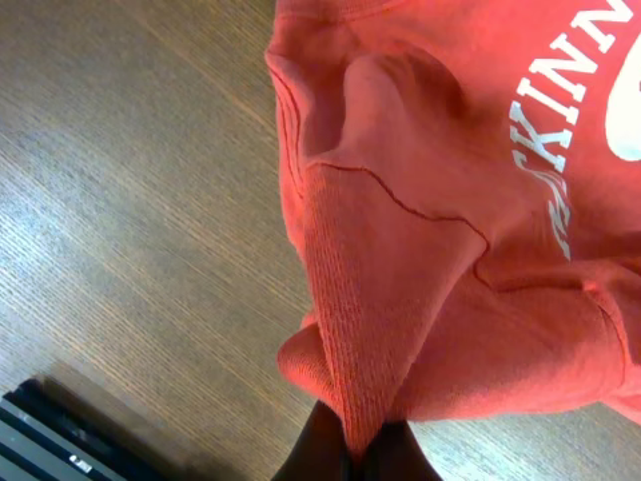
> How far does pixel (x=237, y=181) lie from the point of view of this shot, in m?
0.259 metres
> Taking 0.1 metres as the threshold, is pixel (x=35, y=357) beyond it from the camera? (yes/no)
Yes
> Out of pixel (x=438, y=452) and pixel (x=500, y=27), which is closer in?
Pixel (x=500, y=27)
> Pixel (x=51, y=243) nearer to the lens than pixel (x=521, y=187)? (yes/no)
No
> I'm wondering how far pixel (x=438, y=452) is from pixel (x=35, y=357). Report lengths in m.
0.264 metres
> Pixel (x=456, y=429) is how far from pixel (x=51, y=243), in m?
0.276 metres
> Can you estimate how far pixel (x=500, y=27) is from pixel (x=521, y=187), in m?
0.080 metres
